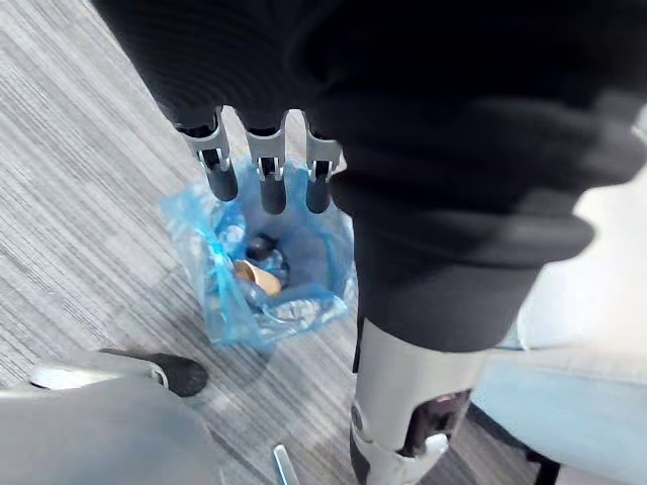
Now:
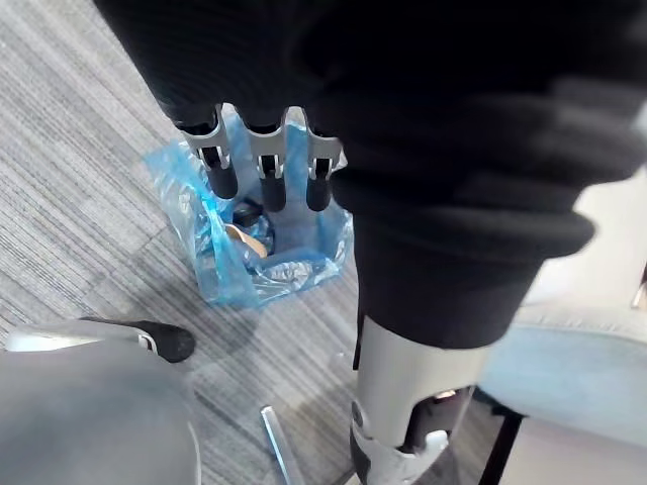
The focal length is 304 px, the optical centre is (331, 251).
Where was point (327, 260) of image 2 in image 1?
[335, 297]
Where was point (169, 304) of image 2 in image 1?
[184, 337]
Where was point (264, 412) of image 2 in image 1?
[276, 451]
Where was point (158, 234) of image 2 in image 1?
[176, 269]
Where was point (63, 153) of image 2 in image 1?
[93, 193]
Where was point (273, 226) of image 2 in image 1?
[287, 259]
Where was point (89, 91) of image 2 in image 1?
[119, 136]
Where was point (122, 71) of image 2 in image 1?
[150, 116]
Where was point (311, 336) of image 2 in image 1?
[325, 371]
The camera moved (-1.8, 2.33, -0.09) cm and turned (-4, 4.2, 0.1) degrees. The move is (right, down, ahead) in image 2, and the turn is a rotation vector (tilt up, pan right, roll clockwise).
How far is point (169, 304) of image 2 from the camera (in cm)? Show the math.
Same point in image 1: (184, 337)
Lens distortion: small
With the camera's turn undone = (184, 337) rotated by (4, -4.2, -0.1) degrees = (158, 318)
Disparity in y = 318 - 304 = 14 px
Pixels from centre = 318 - 251 = 67 px
Depth = (focal length * move down - pixels from centre * move ahead) / disparity = (304 * 2.33 - 67 * (-0.09)) / 14 = (708.32 - (-6.03)) / 14 = 714.35 / 14 = 51.0 cm
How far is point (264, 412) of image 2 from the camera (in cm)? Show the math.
Same point in image 1: (276, 451)
Lens distortion: small
With the camera's turn undone = (276, 451) rotated by (4, -4.2, -0.1) degrees = (256, 425)
Disparity in y = 425 - 412 = 13 px
Pixels from centre = 425 - 251 = 174 px
Depth = (focal length * move down - pixels from centre * move ahead) / disparity = (304 * 2.33 - 174 * (-0.09)) / 13 = (708.32 - (-15.66)) / 13 = 723.98 / 13 = 55.7 cm
